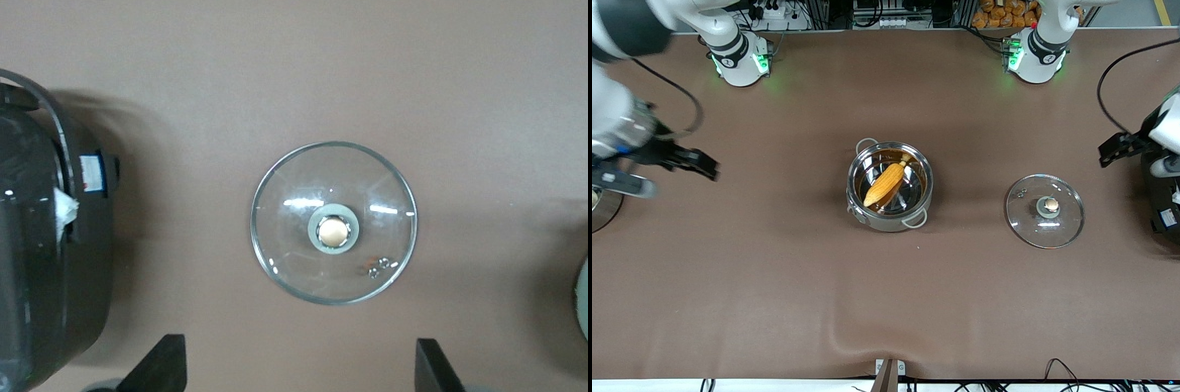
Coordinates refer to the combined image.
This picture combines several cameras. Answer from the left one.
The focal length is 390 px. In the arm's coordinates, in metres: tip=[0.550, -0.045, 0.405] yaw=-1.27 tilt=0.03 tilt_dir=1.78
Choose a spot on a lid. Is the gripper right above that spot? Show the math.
Lid: pixel (287, 218)
Where the gripper would land: (327, 236)
Offset right in the image ~ -0.059 m
Offset up in the image ~ 0.018 m
Image right, in the arm's axes = (cos(yaw), sin(yaw)) = (cos(-1.27), sin(-1.27)) = (0.296, -0.955)
Image up, in the arm's axes = (-sin(yaw), cos(yaw)) = (0.955, 0.296)
Move = offset right * image right + offset up * image up = -0.059 * (0.296, -0.955) + 0.018 * (0.955, 0.296) = (0.000, 0.062) m
Target = tip + move = (0.550, -0.045) + (0.000, 0.062) = (0.550, 0.017) m
Distance to move = sqrt(0.000**2 + 0.062**2) = 0.062 m
Lined up (within 0.02 m)? 0.062 >= 0.02, so no
